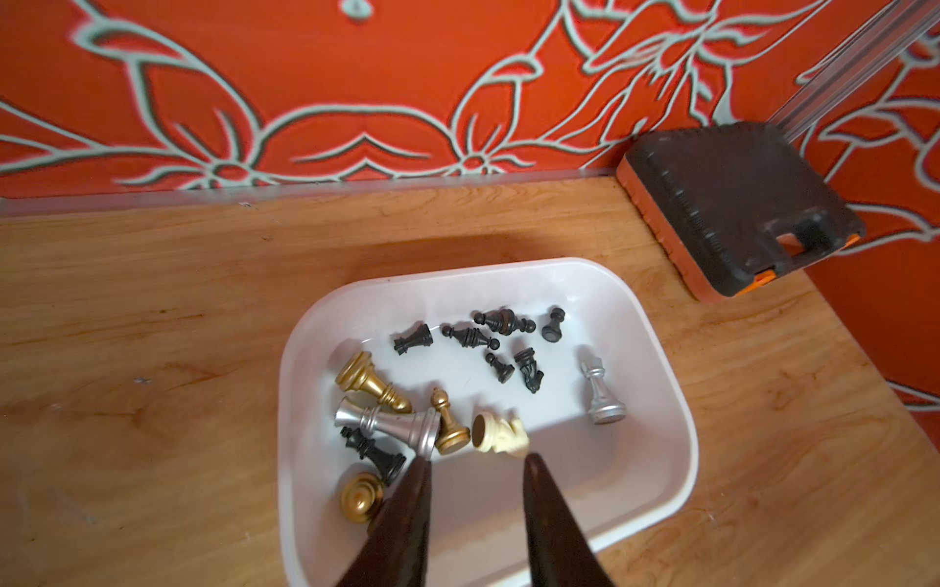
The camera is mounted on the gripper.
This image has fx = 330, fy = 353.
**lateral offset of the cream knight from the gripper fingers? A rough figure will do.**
0.02 m right

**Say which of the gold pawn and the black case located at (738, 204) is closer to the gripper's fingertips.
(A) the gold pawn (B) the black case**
A

